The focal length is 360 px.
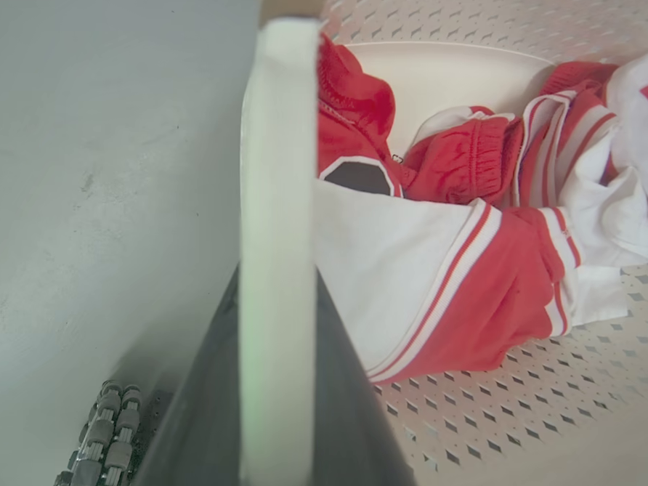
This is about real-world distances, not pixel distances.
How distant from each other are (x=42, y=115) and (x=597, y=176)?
321mm

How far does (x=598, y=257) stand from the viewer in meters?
0.26

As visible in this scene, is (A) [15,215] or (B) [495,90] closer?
(A) [15,215]

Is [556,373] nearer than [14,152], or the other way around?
[14,152]

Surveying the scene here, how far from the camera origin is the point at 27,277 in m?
0.19

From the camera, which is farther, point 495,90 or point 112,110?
point 495,90

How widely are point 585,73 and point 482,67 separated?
67mm

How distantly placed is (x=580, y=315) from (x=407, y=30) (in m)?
0.24

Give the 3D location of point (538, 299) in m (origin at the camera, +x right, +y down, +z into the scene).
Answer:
(0.134, 0.036, 0.238)

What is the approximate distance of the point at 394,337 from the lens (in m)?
0.20

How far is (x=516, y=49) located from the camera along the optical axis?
24.6 centimetres

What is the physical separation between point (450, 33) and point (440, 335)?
18.1cm

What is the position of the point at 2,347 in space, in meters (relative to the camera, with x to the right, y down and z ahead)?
(-0.195, 0.064, 0.193)

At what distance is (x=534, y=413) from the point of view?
0.23 meters

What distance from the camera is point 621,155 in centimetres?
21.8

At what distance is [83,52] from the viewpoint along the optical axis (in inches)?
7.17

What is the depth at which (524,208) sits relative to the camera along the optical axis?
22.7 cm

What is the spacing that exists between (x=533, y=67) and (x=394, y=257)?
18.7 centimetres

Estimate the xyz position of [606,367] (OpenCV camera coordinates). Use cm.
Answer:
(19.1, 8.5, 25.6)

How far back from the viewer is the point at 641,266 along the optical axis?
0.905 feet

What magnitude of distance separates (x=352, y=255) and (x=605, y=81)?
206 mm
